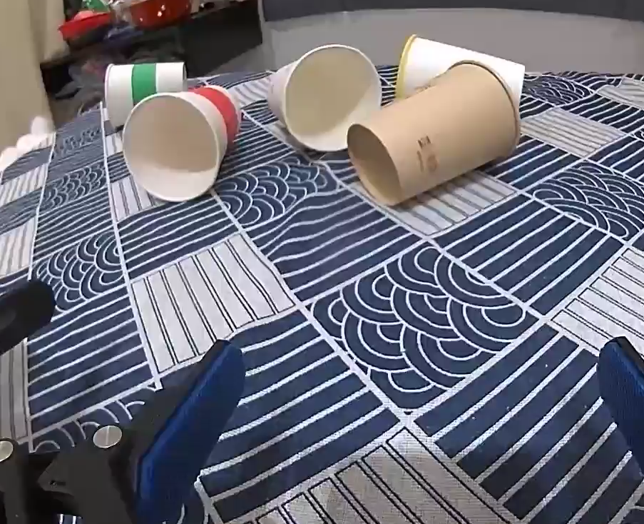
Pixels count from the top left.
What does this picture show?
A gripper's view of a group of tipped-over paper cups on a table with a navy and white patterned cloth.

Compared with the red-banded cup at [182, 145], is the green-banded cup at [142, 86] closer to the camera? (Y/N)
N

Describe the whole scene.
Several paper cups lie on their sides on a table covered with a navy and white patchwork-style cloth. Most of the cups are white, some with coloured bands, and one is brown. Parts of a black and blue gripper show at the bottom and sides, and there is a dark surface with red items in the background.

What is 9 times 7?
63

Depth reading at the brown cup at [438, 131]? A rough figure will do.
about 0.22 meters

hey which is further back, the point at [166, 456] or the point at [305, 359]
the point at [305, 359]

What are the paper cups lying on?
A patterned tablecloth

